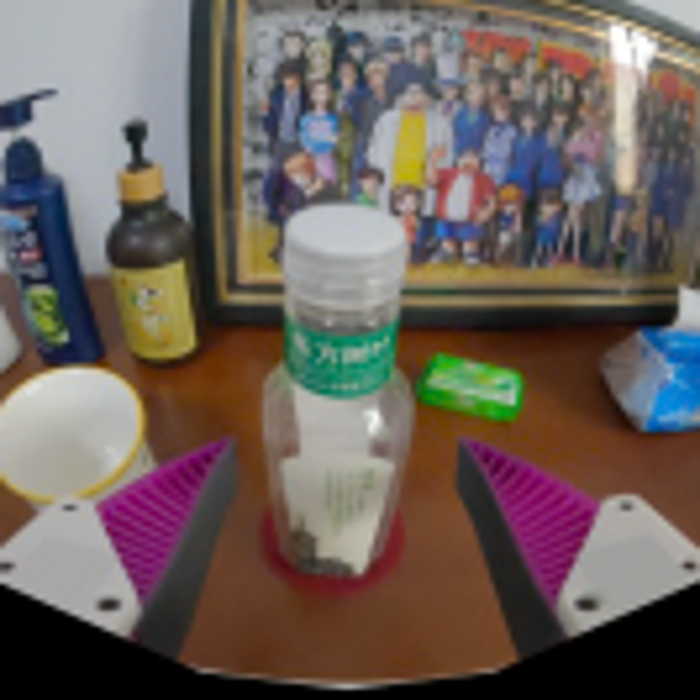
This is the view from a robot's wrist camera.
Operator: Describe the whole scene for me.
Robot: A gripper with purple ridged fingers reaches over a brown wooden surface, with household items arranged around it. There are bottles, a cup with a yellow rim, a small green packet and a blue and white pack. A large framed picture of many cartoon characters leans at the back.
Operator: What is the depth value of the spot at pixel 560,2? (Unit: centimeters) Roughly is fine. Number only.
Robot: 29
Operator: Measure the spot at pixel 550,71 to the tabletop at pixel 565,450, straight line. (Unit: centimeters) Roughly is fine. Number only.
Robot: 33
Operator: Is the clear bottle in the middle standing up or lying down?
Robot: Standing upright
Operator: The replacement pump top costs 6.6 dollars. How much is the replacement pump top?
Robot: The replacement pump top costs 6.6 dollars.
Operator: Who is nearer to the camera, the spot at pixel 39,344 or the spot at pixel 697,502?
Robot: spot at pixel 697,502
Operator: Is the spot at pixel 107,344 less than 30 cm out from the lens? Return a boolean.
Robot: false
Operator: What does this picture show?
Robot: It shows a two-fingered gripper facing a bottle on a wooden surface, with other household items and a framed cartoon group picture behind it.
